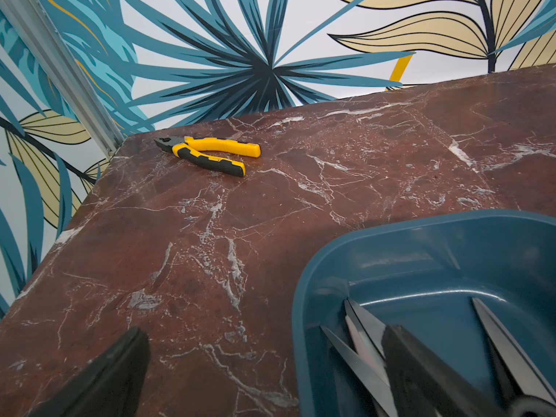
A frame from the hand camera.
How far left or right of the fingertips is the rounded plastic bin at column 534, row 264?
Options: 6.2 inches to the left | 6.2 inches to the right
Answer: 6.2 inches to the right
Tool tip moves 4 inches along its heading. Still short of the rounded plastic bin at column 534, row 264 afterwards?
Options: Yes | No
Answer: No
